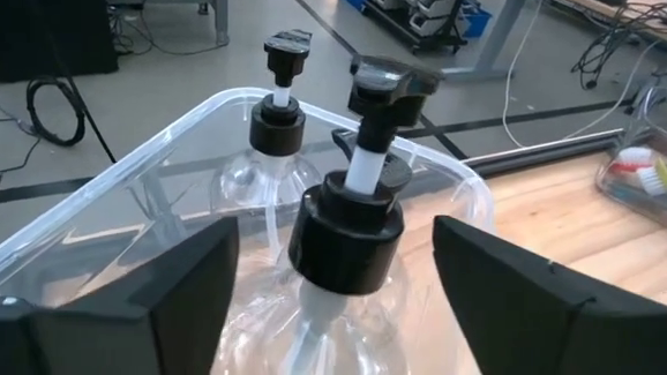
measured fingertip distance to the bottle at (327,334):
1.3 inches
